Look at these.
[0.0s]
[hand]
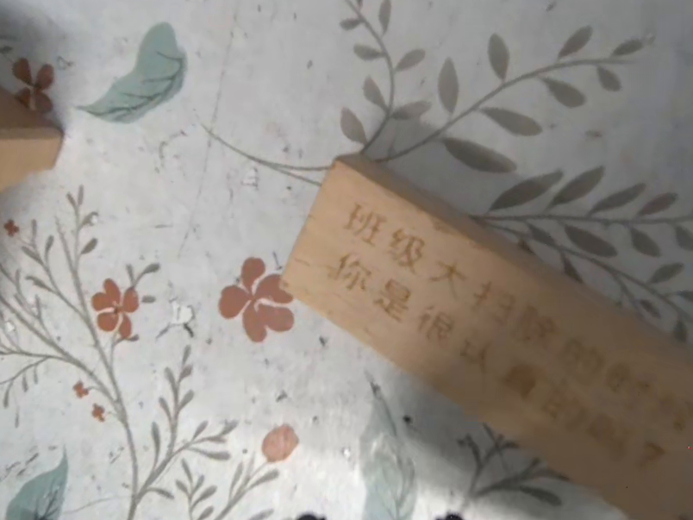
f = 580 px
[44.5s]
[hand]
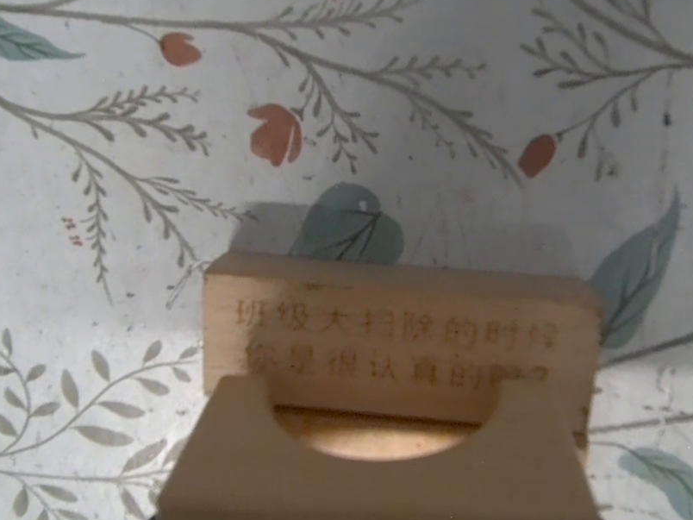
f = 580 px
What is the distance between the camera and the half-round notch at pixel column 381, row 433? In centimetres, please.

11.5

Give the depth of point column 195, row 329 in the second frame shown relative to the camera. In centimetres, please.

13.1

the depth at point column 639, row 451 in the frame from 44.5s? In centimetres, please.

12.5

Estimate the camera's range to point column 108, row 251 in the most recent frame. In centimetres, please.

12.9

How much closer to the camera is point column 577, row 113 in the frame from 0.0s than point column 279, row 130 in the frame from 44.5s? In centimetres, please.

2.2

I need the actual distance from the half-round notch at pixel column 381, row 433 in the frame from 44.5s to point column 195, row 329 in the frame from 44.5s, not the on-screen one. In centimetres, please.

4.6

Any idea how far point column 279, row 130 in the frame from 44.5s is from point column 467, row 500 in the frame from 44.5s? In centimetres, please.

7.3

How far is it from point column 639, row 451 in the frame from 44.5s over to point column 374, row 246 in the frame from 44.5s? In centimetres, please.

7.2

